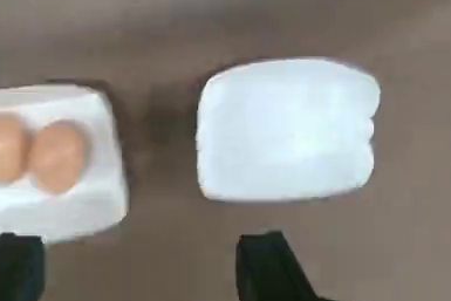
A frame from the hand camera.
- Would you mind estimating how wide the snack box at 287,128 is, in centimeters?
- Roughly 14.7 cm.
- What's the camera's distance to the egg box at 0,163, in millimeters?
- That's 338 mm.
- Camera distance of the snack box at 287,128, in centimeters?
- 36.6 cm from the camera.
